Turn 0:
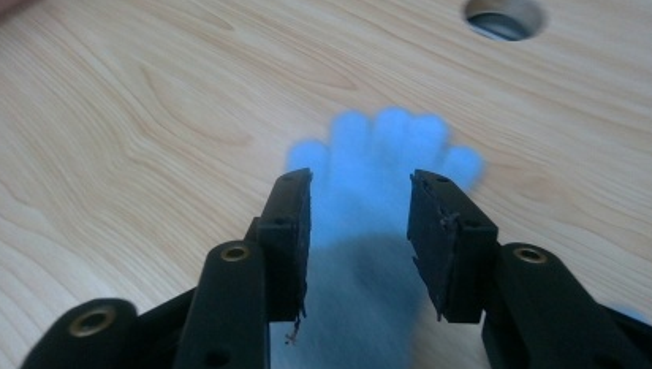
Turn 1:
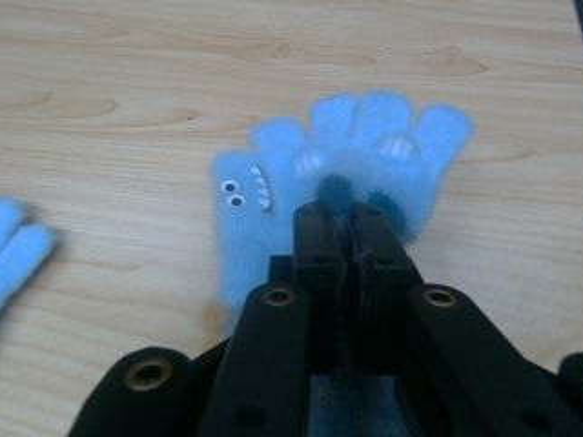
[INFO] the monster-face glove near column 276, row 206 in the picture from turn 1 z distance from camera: 177 millimetres
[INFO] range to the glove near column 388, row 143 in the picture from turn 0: 160 millimetres
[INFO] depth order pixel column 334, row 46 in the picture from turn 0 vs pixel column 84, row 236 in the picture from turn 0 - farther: pixel column 334, row 46 in the picture from turn 0
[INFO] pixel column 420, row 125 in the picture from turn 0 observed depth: 161 millimetres
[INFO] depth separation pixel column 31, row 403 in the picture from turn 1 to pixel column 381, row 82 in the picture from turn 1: 76 millimetres
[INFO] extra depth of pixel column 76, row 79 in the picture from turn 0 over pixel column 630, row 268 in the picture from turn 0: 79 millimetres
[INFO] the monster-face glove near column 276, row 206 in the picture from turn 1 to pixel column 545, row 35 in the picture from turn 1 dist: 213 millimetres
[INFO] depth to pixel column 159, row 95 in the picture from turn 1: 231 millimetres
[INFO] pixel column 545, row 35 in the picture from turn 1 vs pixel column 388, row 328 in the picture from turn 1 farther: pixel column 545, row 35 in the picture from turn 1
